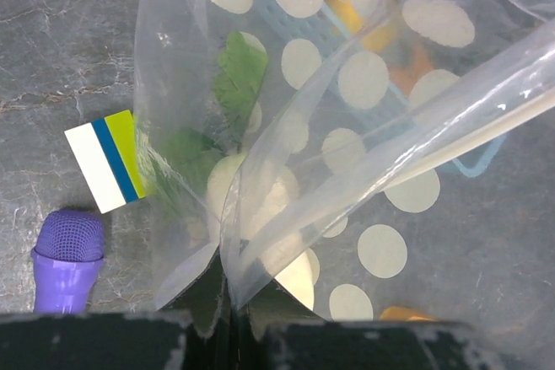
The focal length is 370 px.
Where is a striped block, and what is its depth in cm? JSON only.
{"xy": [102, 142], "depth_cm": 26.4}
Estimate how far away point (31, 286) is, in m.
0.282
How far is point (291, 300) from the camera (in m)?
0.087
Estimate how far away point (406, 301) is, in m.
0.406
